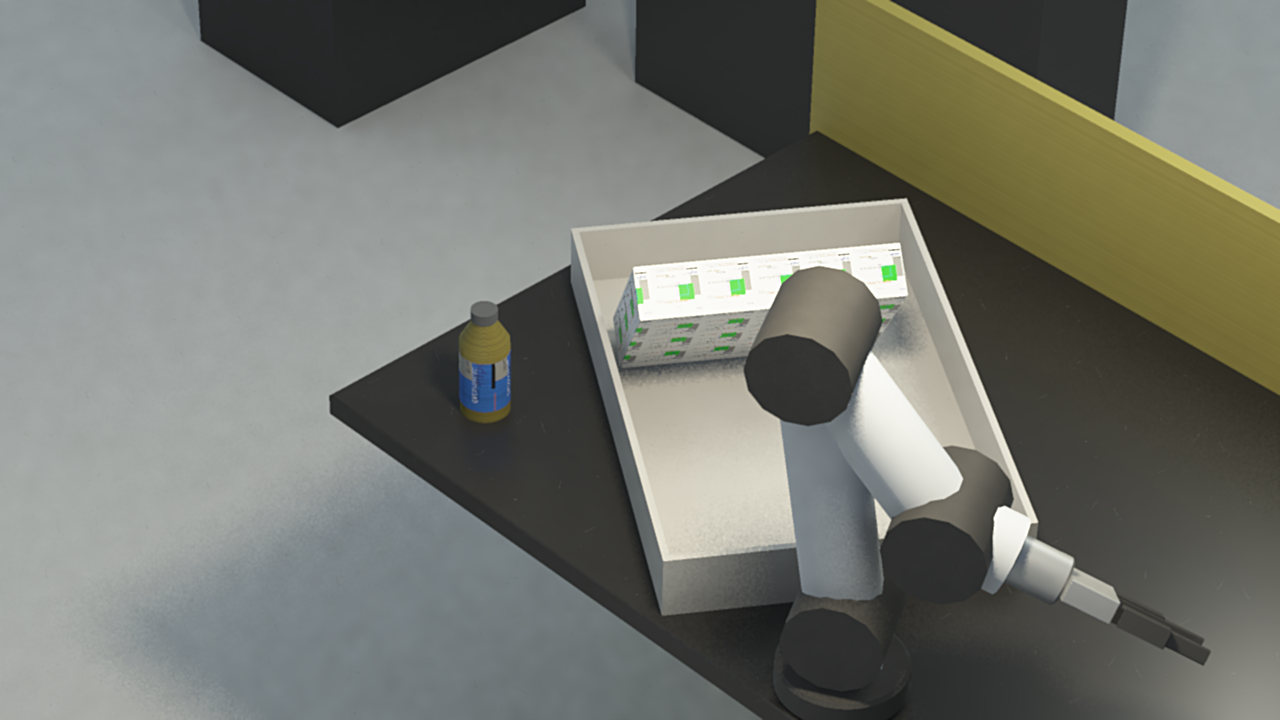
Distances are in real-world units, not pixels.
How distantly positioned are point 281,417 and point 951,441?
1.435m

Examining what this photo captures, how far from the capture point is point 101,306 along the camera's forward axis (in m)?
5.441

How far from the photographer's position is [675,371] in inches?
164.57

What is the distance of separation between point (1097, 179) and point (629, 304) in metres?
0.587

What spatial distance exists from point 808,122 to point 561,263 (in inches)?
17.69

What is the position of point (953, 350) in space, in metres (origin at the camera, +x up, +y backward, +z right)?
(0.011, -4.136, 0.352)

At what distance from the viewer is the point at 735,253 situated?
4.329 metres

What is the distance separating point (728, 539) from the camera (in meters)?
3.947

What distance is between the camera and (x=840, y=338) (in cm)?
346.5

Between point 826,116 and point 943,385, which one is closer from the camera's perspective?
point 943,385

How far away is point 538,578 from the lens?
497.0cm

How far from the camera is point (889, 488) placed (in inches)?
139.43

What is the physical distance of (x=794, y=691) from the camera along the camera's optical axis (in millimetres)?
3715

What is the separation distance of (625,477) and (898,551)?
1.765ft

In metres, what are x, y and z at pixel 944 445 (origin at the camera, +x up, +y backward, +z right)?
(-0.095, -4.081, 0.338)

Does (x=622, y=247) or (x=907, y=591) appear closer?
(x=907, y=591)

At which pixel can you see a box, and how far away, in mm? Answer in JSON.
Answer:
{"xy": [731, 301], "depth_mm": 4011}

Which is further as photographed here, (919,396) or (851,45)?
(851,45)
